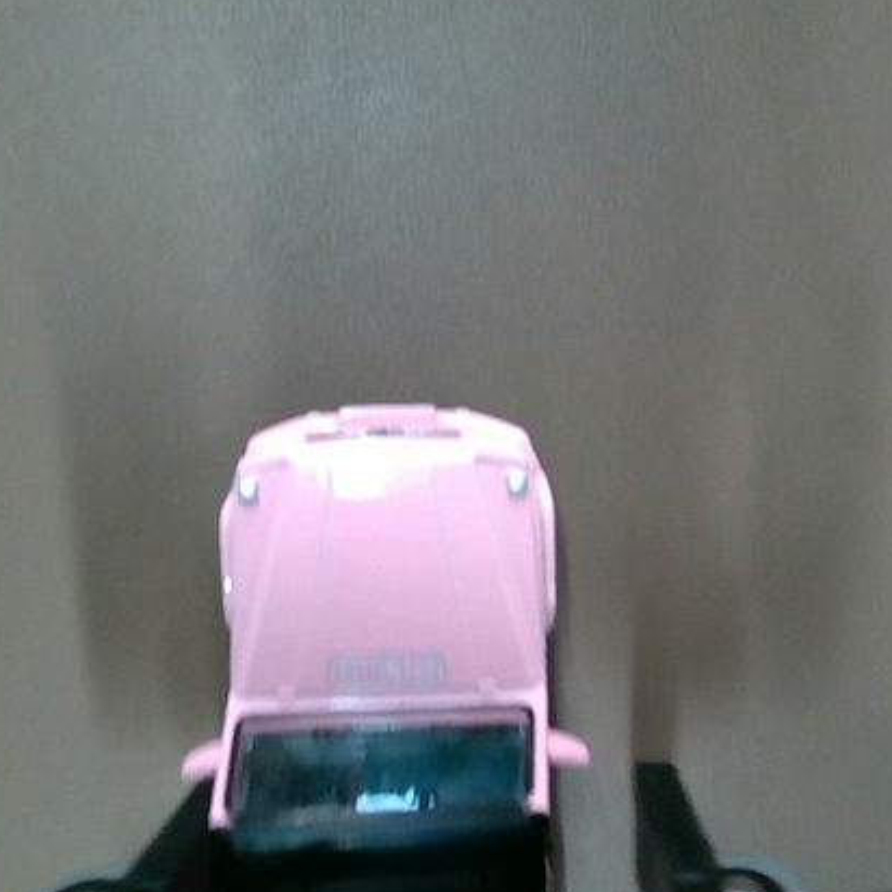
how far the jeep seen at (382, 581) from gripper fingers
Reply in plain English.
Straight-line range from the fingertips to the jeep seen at (382, 581): 66 mm.
